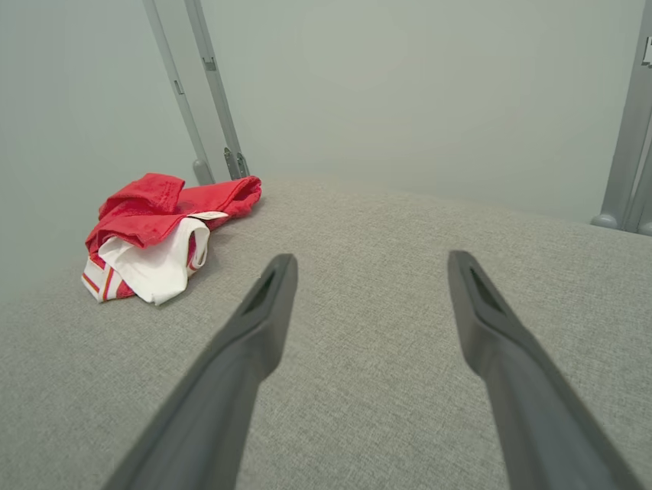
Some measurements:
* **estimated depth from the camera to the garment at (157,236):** 0.370 metres
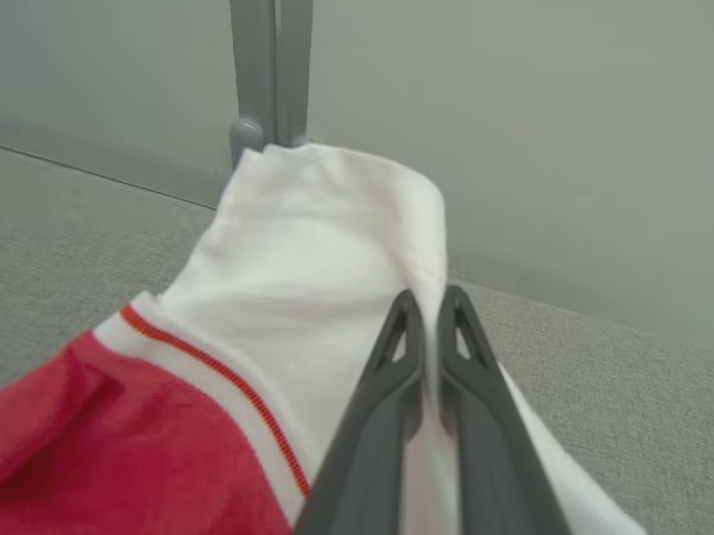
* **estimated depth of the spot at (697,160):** 0.389 metres
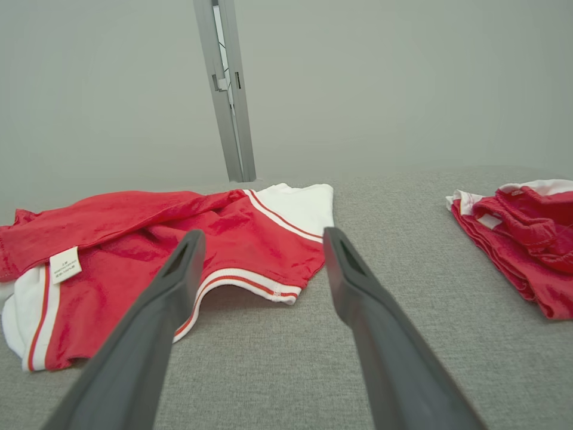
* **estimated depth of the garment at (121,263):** 0.259 metres
